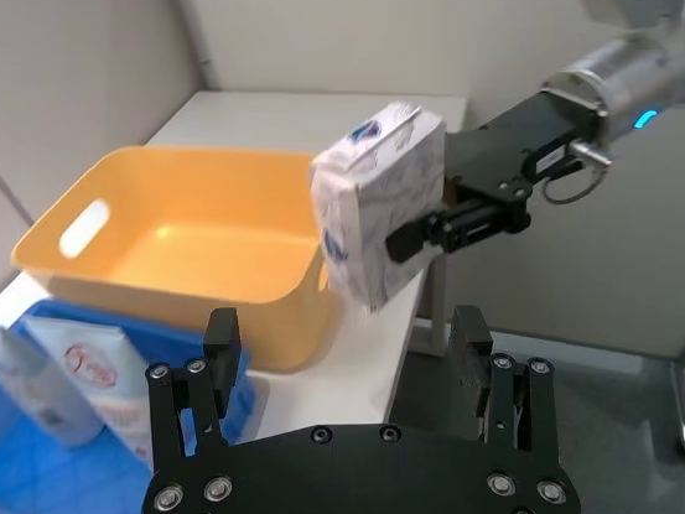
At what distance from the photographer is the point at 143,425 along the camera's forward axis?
0.328 meters

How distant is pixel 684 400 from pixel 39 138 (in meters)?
1.392

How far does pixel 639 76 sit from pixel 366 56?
0.575 meters

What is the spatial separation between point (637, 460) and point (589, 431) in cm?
11.0

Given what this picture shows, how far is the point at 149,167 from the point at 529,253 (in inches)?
31.59

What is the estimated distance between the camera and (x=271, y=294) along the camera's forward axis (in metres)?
0.488

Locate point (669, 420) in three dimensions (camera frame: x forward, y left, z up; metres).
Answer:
(1.185, -0.792, -0.397)

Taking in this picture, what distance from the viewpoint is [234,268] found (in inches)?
20.48

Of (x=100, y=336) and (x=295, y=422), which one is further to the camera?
(x=295, y=422)

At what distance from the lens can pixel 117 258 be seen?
524mm

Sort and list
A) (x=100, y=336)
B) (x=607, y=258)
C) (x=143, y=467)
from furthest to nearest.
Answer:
1. (x=607, y=258)
2. (x=143, y=467)
3. (x=100, y=336)

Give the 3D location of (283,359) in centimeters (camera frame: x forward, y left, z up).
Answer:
(42.2, 5.2, -9.0)

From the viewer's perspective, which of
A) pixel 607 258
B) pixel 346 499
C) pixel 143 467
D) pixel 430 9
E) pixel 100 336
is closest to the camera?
pixel 346 499

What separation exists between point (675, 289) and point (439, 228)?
99.3cm

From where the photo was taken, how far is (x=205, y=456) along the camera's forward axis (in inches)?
4.20

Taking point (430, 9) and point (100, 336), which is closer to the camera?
point (100, 336)

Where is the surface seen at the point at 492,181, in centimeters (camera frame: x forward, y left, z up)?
(26.2, -7.9, 4.0)

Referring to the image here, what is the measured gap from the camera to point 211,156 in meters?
0.484

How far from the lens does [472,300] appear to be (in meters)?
1.190

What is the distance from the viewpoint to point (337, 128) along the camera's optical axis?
0.759m

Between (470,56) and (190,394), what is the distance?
29.36 inches

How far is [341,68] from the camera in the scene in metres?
0.822
